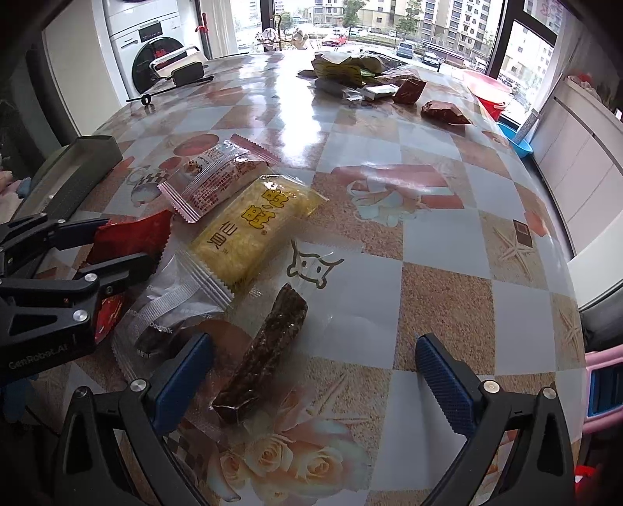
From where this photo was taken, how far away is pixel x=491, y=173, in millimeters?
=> approximately 180 mm
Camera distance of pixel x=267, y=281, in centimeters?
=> approximately 12.7 cm
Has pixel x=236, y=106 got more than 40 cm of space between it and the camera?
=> no
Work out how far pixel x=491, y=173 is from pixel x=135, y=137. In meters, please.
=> approximately 0.438 m
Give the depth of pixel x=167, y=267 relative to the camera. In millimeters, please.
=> approximately 115 mm
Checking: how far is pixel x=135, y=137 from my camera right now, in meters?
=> approximately 0.229 m
